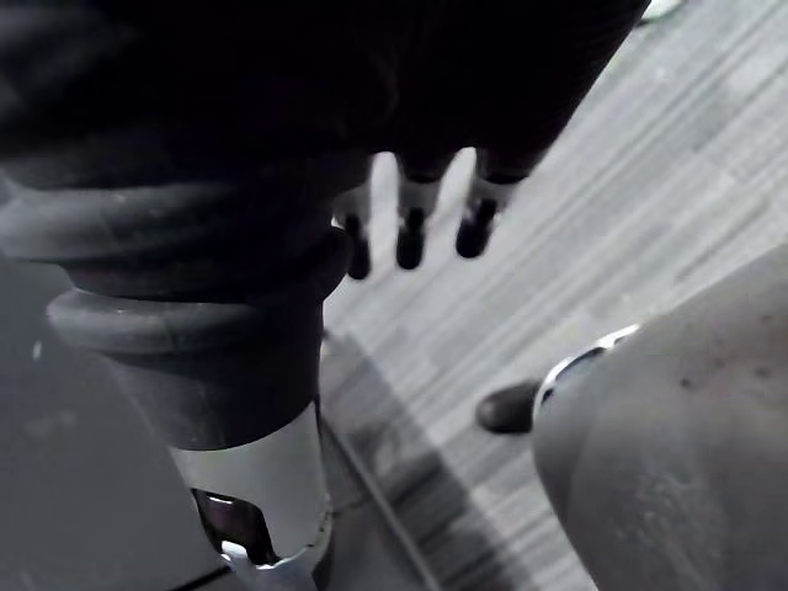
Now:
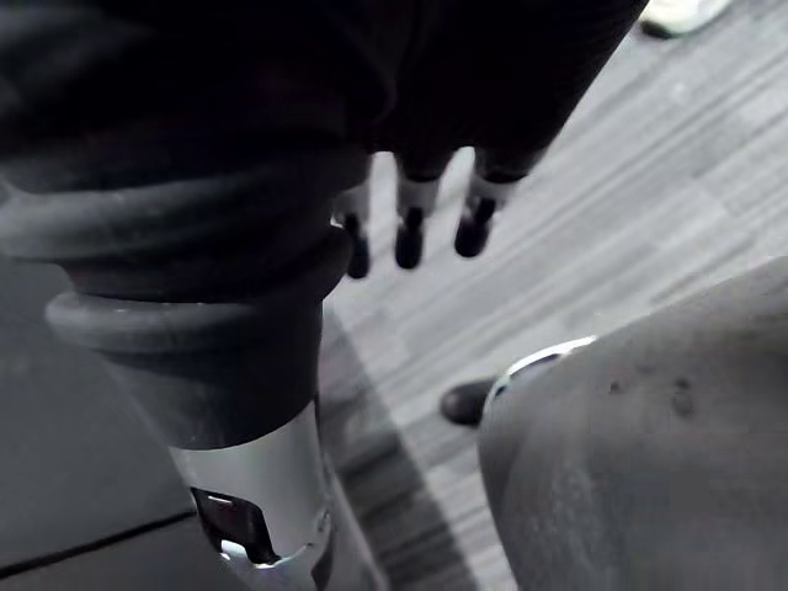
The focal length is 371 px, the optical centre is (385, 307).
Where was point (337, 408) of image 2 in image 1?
[371, 434]
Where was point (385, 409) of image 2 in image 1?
[420, 429]
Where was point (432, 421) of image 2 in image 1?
[471, 435]
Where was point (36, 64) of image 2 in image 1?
on the gripper
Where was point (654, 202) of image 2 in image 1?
[660, 181]
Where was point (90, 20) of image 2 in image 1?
on the gripper
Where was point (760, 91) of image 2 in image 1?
[743, 60]
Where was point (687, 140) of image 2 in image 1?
[681, 117]
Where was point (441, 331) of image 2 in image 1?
[466, 340]
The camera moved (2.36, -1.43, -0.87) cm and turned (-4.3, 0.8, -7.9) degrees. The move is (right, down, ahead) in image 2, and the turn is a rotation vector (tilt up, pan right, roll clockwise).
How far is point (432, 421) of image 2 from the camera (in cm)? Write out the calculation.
Match in image 1: (471, 435)
Lens distortion: small
With the camera's turn undone = (471, 435) rotated by (4.3, -0.8, 7.9) degrees = (448, 414)
Shift in x = 448 - 432 = 16 px
Pixels from centre = 448 - 385 = 63 px
Depth = (focal length * move right - pixels from centre * move ahead) / shift = (371 * 2.36 - 63 * (-0.87)) / 16 = (875.56 - (-54.81)) / 16 = 930.37 / 16 = 58.1 cm
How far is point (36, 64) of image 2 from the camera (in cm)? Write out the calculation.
Match in image 1: it moves with the camera, so can't triangulate
Estimated depth ≈ 3.2 cm
